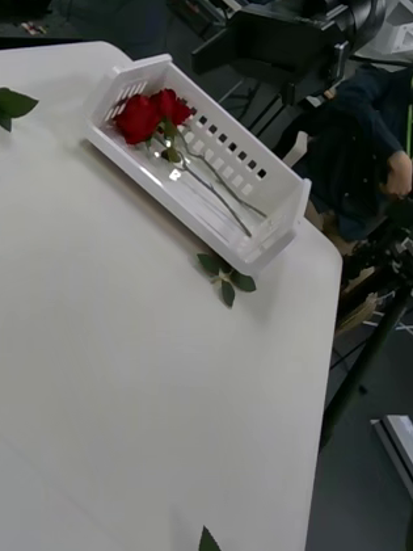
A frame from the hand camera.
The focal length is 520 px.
Find the depth of the point at 346,465. Report lengths in cm.

199.2

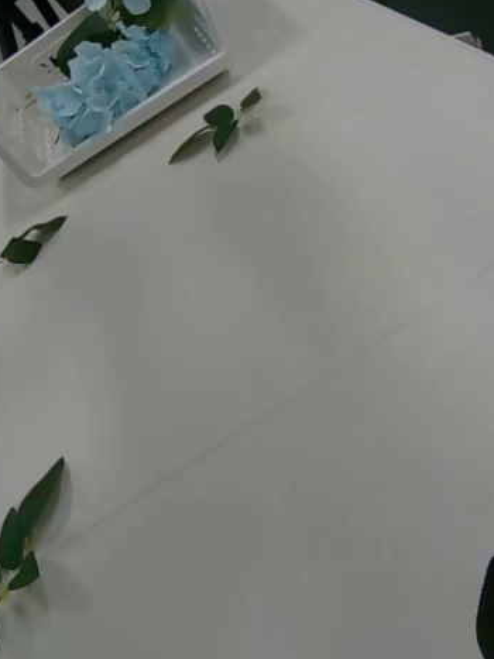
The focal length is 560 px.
Find the depth of the blue flowers seen at 112,51. Report lengths in cm.

72.5

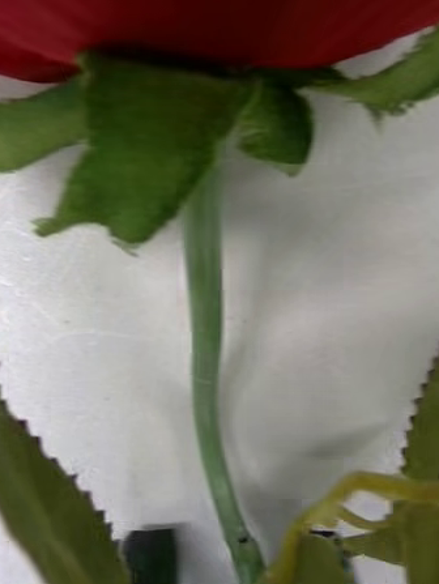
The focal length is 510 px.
Find the depth of the thin green stem seen at 205,396. Report lengths in cm.

9.8

